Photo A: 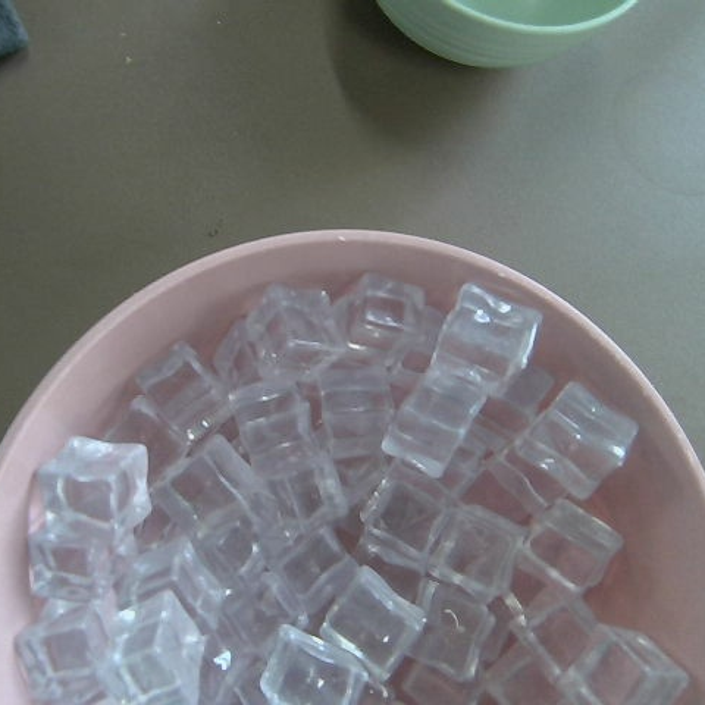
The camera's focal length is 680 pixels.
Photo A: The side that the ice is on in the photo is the left.
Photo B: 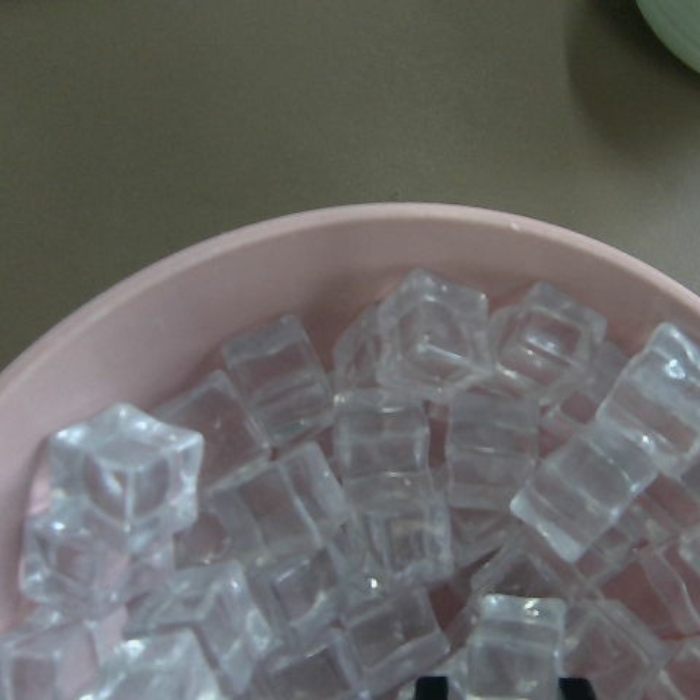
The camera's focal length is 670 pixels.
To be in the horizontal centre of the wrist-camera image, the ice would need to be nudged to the right.
